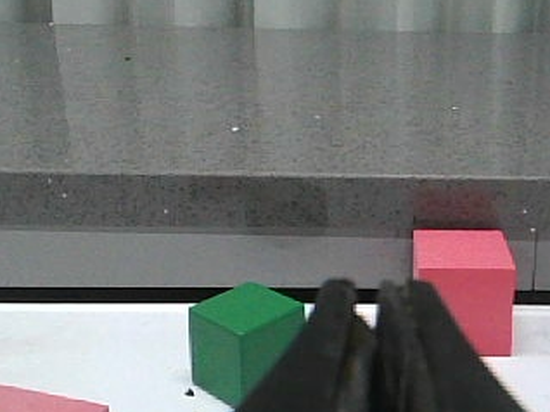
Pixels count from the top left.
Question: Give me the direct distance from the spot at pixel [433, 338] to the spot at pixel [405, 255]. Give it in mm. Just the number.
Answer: 487

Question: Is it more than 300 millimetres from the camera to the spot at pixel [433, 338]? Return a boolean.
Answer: false

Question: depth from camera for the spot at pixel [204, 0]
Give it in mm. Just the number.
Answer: 1186

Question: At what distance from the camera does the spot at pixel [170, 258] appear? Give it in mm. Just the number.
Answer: 607

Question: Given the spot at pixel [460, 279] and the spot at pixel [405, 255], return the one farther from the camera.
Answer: spot at pixel [405, 255]

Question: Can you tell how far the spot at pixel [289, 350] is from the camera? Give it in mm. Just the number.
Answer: 102

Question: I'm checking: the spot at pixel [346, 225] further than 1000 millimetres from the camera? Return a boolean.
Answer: false

